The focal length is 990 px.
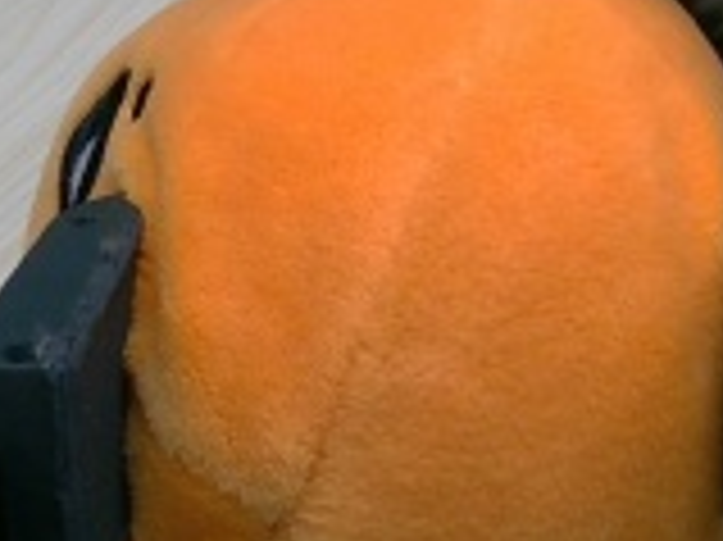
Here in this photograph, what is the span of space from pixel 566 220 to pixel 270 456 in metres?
0.032

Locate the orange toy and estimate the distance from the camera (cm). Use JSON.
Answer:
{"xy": [434, 334], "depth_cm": 8.3}

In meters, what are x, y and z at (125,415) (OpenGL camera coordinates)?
(-0.020, -0.012, -0.084)

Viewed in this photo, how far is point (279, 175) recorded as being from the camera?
3.40 inches

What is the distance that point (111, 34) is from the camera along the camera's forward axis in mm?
334

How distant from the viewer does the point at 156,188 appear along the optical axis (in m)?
0.091

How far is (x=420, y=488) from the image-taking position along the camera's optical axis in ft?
0.266

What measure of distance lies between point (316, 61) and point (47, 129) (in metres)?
0.231

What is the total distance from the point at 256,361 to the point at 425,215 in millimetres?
19

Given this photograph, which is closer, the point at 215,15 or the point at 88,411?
the point at 88,411

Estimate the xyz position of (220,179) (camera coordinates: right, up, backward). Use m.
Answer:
(-0.013, 0.008, -0.087)

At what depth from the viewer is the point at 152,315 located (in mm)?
86

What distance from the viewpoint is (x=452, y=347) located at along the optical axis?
0.272 ft

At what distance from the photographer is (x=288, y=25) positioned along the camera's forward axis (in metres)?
0.092

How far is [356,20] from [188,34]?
19 millimetres

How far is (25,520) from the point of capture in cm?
7.2
